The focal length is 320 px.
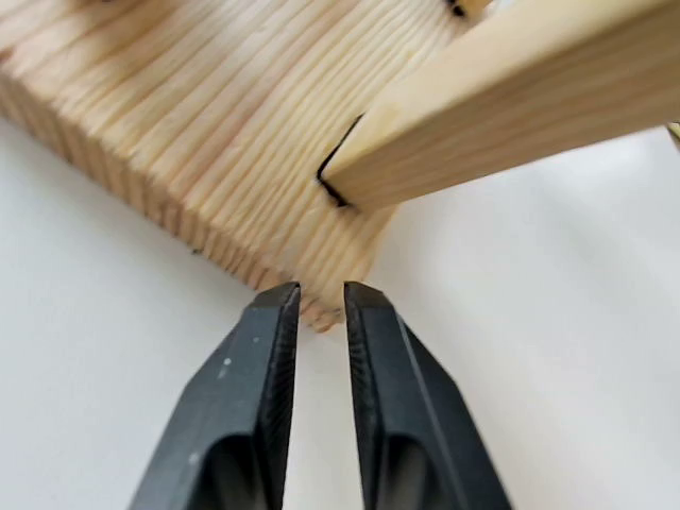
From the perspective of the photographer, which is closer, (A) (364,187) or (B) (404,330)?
(B) (404,330)

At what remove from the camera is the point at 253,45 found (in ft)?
0.352

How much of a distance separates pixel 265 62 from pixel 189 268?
73mm

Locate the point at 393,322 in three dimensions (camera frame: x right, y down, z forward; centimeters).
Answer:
(1.3, 1.1, 7.1)

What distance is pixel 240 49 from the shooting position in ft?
0.344

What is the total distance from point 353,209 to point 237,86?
0.053m

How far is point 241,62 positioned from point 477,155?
8.1cm

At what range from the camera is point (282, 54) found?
0.113 metres

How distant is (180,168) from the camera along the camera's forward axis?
87mm

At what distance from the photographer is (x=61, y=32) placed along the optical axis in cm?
8.1

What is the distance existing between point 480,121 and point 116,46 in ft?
0.315

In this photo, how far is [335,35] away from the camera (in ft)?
0.418

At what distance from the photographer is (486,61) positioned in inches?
2.45

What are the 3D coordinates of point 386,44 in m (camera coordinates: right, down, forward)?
(0.022, -0.100, 0.141)

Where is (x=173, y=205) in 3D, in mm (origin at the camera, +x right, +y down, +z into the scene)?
(-44, -18, 89)

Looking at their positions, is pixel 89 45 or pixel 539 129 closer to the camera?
pixel 539 129

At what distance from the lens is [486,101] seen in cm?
6.1

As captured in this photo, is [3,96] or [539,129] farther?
[3,96]

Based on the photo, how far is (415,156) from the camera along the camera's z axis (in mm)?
80

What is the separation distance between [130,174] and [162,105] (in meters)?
0.021
